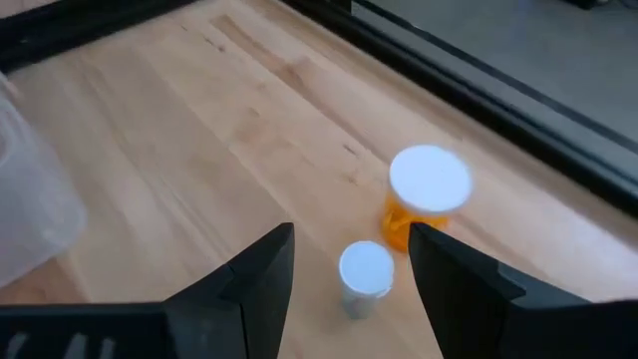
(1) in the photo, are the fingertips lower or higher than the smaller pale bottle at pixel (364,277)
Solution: higher
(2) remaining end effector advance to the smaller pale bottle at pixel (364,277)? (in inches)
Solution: about 1.2 inches
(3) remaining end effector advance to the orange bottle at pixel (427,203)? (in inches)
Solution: about 2.2 inches
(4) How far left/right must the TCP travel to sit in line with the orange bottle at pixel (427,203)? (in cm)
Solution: right by 4.1 centimeters
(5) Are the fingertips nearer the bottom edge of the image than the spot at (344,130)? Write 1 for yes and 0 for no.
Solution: 1
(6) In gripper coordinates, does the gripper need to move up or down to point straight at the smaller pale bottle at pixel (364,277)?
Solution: down
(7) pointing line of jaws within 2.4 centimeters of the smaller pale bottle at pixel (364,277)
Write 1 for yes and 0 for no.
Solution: 0
